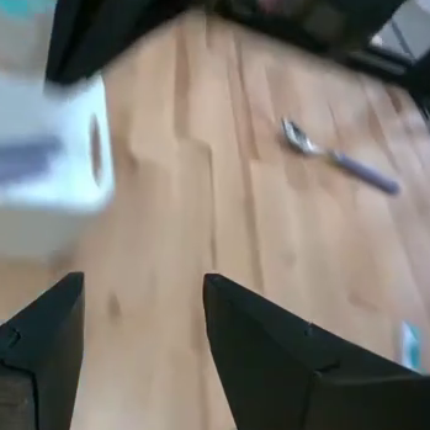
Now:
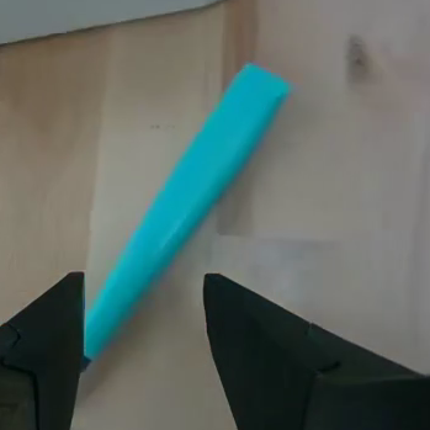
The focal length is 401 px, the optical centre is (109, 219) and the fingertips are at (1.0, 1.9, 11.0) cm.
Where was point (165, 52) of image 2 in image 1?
[14, 277]
